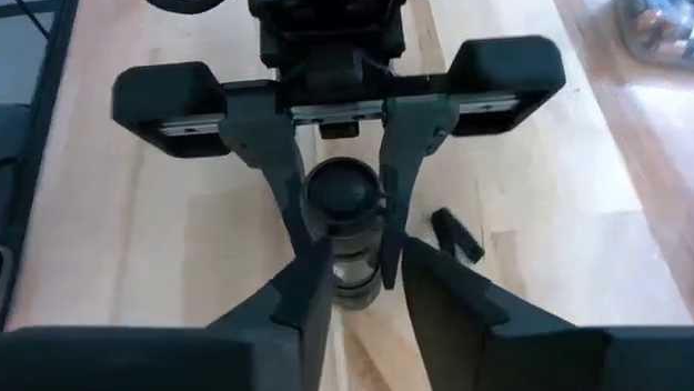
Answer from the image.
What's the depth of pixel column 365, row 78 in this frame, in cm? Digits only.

16.5

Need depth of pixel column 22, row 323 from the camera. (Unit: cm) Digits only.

21.3

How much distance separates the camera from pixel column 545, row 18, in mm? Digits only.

276

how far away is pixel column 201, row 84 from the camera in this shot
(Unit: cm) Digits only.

15.7

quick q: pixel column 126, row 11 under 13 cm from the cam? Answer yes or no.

no

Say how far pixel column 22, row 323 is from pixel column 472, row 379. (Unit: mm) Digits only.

268

